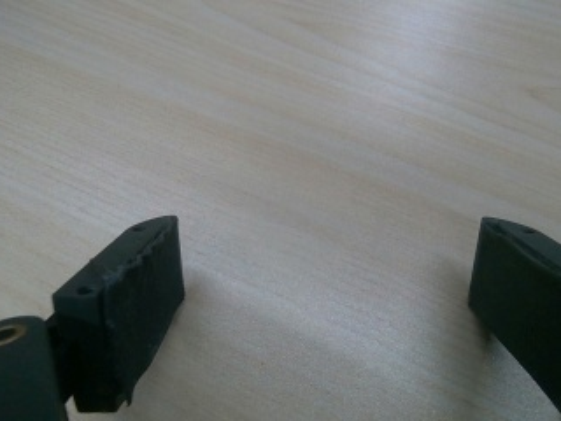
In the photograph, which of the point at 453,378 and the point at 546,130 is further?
the point at 546,130

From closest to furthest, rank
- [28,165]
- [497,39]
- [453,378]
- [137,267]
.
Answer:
1. [137,267]
2. [453,378]
3. [28,165]
4. [497,39]

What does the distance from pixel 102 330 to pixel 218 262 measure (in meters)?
0.050

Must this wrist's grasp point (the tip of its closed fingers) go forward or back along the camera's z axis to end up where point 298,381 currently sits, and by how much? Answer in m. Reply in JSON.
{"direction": "back", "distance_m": 0.018}

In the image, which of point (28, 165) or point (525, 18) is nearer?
point (28, 165)

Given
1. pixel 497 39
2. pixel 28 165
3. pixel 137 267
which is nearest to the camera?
pixel 137 267

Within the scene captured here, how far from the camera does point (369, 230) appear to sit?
0.113 metres

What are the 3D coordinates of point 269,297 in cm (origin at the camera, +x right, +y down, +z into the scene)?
(-0.3, 2.4, 10.4)

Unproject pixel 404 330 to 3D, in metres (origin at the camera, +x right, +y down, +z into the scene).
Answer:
(0.033, 0.032, 0.099)

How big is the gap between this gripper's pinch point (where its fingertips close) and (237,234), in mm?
25

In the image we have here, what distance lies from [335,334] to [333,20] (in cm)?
12.7

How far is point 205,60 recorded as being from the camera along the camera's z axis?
0.148 meters

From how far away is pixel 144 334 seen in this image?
0.236ft

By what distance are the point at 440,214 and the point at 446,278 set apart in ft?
0.066

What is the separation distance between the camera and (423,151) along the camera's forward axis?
126 mm

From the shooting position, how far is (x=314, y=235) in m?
0.112

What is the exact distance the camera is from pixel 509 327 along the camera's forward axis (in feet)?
0.243

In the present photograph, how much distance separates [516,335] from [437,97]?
9.4 cm

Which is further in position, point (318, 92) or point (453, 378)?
point (318, 92)

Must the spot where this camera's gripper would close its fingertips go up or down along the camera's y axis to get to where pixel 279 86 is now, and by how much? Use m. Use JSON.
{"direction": "up", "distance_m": 0.052}

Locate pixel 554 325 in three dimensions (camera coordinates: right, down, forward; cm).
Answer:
(4.6, 1.9, 6.3)

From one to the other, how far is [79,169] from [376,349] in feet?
0.347

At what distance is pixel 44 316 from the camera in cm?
9.9

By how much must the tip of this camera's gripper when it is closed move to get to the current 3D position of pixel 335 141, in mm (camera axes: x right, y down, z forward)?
(6, -30, 17)

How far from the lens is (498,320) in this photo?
0.077 m

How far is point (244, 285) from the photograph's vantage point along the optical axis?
4.16 inches

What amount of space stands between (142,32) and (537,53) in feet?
0.524
